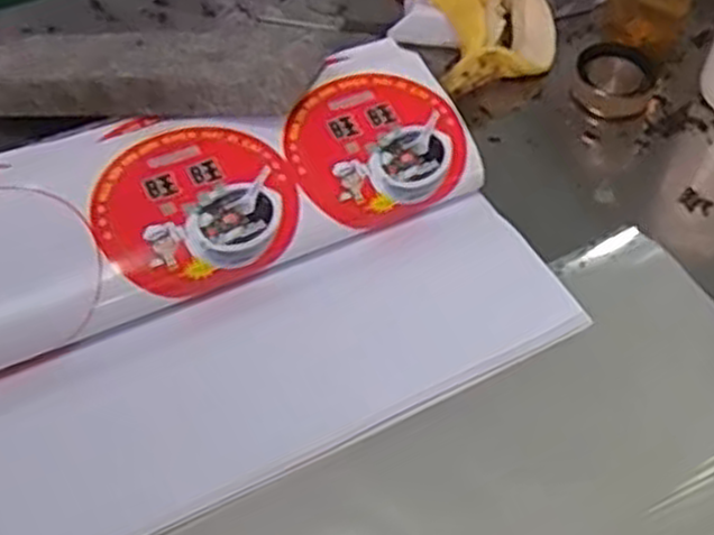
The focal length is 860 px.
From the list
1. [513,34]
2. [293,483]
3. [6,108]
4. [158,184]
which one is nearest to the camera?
[293,483]

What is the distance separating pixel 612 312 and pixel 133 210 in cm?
36.6

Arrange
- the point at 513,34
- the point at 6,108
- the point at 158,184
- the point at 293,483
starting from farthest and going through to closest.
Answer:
1. the point at 513,34
2. the point at 6,108
3. the point at 158,184
4. the point at 293,483

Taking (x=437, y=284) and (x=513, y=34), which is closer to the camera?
(x=437, y=284)

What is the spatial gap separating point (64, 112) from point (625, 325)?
1.581ft

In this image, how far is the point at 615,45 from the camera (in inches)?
31.84

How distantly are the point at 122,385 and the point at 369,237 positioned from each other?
21.8 centimetres

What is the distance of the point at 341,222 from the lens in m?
0.672

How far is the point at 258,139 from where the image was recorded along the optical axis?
2.236ft

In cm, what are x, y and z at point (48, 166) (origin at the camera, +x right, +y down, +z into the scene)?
(-22.9, -7.6, 66.7)

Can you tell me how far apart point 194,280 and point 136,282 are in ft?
0.133

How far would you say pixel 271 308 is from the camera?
2.178 ft

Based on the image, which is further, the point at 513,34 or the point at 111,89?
the point at 513,34

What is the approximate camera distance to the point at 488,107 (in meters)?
0.797

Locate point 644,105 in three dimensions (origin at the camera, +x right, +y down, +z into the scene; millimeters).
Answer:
(272, -153, 791)

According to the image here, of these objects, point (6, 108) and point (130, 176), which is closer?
point (130, 176)

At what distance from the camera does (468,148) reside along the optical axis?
703 mm

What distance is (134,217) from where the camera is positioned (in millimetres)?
645

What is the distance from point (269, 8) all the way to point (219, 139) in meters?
0.268

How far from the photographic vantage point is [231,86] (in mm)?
665

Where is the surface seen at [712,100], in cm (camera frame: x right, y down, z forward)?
(34.5, -16.3, 80.5)

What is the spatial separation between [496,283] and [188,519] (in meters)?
0.282

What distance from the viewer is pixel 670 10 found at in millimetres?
810
